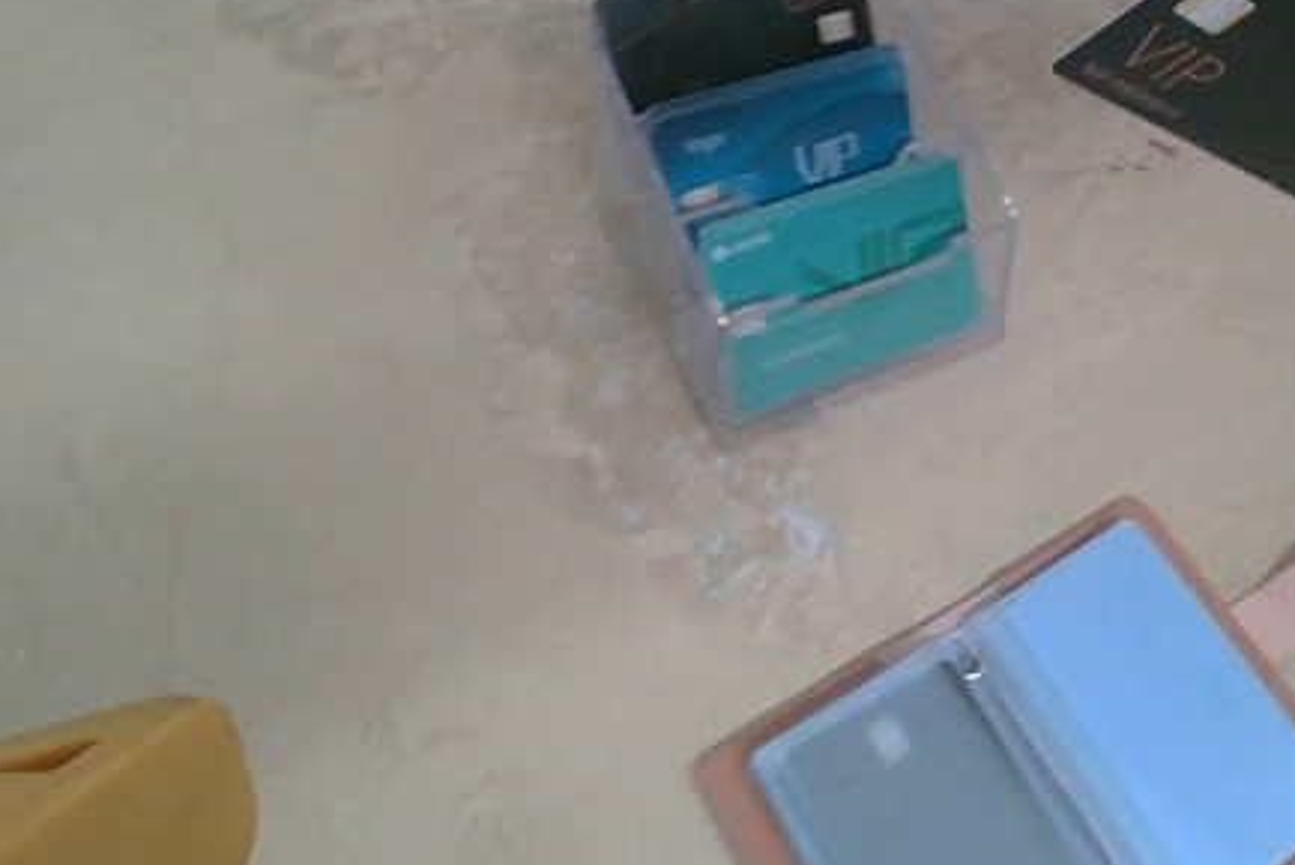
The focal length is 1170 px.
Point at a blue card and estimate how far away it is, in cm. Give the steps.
Location: (770, 136)
Edges: (769, 77), (801, 189)
Apparent size = √((801 − 769)² + (189 − 77)²) = 116 px
Physical size ≈ 3.5 cm
Distance from the camera = focal length × physical size ÷ apparent size = 1170 × 3.5 ÷ 116 = 35.3 cm
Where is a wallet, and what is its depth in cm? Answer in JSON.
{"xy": [1009, 809], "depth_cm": 30.0}
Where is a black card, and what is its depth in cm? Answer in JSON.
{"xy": [1263, 52], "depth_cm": 19.5}
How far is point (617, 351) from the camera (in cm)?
36.2
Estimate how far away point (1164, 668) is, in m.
0.33
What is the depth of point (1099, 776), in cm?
30.9
